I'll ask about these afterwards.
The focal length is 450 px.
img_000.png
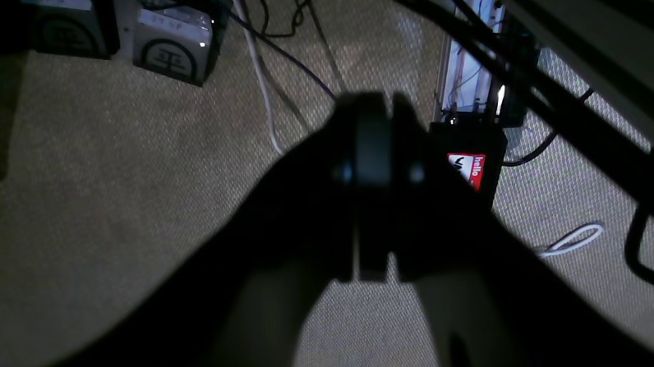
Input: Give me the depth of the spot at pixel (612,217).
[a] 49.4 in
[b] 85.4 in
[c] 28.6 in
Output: c
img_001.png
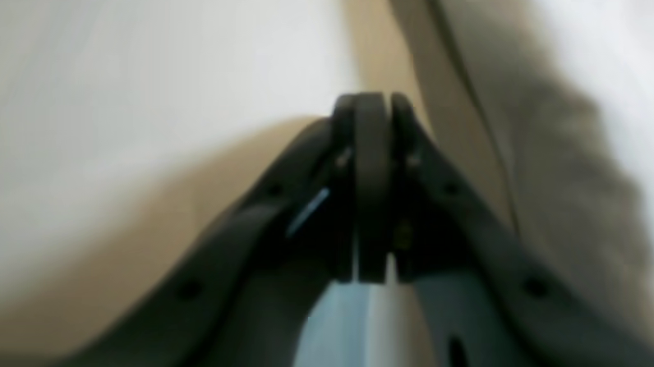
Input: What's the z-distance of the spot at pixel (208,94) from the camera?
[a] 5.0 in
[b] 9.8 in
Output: a
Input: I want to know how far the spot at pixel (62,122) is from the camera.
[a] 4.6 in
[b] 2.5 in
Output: a
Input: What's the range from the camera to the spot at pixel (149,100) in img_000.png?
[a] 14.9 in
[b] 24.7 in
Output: b
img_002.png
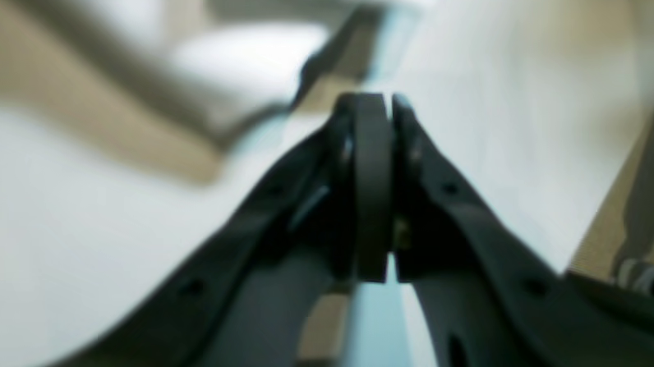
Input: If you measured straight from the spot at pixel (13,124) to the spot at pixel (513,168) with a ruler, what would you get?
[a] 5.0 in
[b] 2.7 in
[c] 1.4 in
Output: a
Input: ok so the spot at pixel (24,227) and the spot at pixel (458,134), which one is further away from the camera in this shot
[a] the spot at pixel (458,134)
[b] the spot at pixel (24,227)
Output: a
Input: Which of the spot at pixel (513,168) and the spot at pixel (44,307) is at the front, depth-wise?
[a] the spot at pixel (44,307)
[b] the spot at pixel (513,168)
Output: a
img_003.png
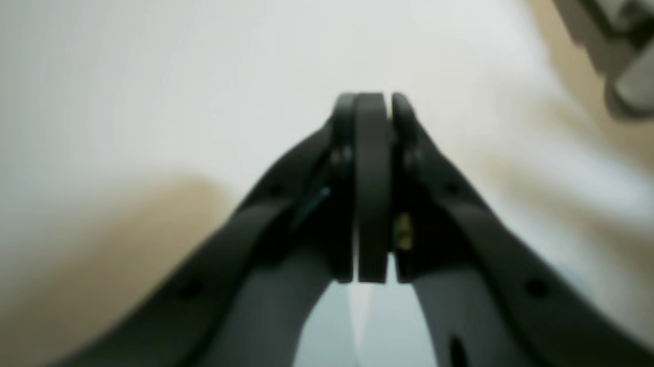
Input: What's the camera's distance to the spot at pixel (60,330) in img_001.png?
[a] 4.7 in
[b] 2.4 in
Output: a
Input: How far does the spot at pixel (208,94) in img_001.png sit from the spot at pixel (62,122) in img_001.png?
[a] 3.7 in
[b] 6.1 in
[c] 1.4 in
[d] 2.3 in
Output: c
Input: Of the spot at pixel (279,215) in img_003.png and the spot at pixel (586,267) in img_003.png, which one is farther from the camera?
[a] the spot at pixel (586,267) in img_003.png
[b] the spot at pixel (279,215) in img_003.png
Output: a
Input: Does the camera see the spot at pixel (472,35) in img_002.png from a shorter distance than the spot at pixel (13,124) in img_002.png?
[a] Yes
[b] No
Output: b
